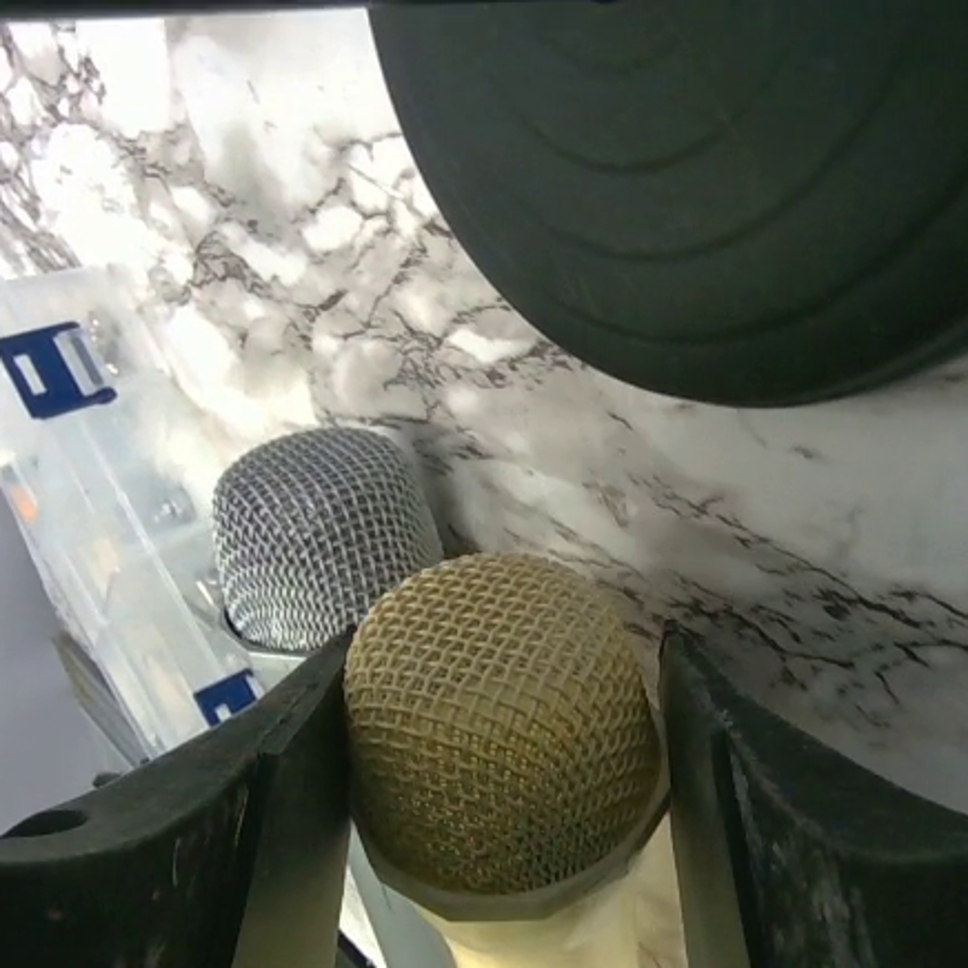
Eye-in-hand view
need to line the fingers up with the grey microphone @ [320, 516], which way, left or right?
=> It's left for the grey microphone @ [320, 516].
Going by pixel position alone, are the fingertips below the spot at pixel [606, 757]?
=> No.
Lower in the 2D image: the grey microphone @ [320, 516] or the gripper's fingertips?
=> In the 2D image, the gripper's fingertips appear lower than the grey microphone @ [320, 516].
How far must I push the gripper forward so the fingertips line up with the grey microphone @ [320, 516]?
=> Around 0.9 in to go.
